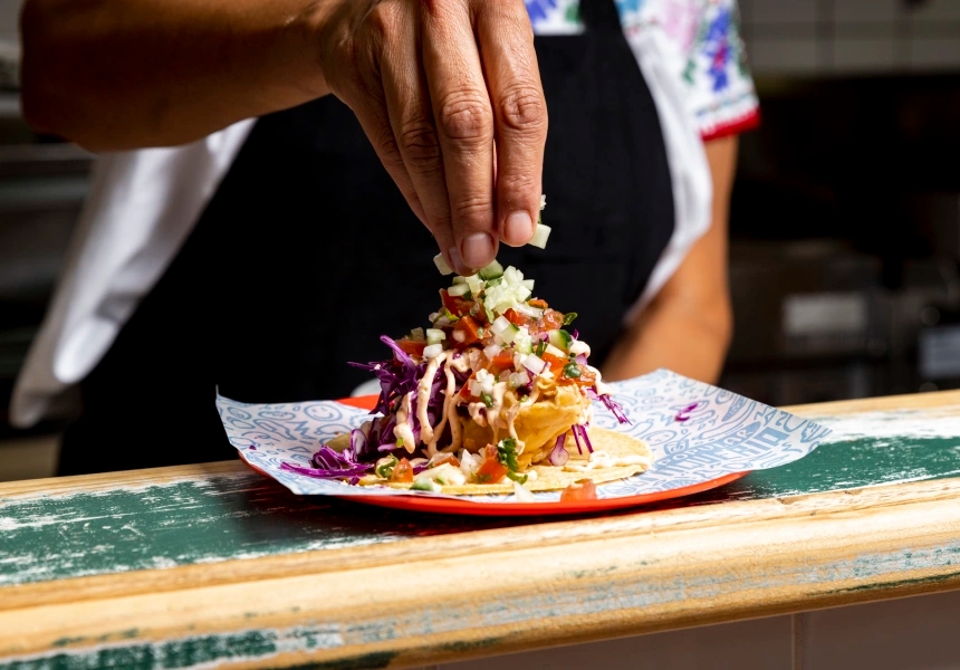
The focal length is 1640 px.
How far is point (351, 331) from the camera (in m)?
1.066
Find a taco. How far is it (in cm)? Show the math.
Location: (485, 402)
Endpoints: (284, 466), (605, 385)
Size in pixels = √((605 − 284)² + (466 − 385)²) = 331 px
Physical size ≈ 15.6 cm
Distance = focal length × physical size ÷ size in pixels = 1640 × 15.6 ÷ 331 = 77.3 cm
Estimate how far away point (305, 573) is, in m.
0.612
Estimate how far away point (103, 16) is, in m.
0.964
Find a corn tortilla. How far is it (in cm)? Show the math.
Location: (556, 472)
Endpoints: (362, 484), (650, 452)
Size in pixels = √((650 − 362)² + (484 − 452)²) = 290 px
Physical size ≈ 13.3 cm
Distance = focal length × physical size ÷ size in pixels = 1640 × 13.3 ÷ 290 = 75.2 cm
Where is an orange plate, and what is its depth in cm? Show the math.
Location: (512, 507)
Endpoints: (245, 462), (740, 476)
Size in pixels = √((740 − 245)² + (476 − 462)²) = 495 px
Physical size ≈ 19.8 cm
Distance = focal length × physical size ÷ size in pixels = 1640 × 19.8 ÷ 495 = 65.6 cm
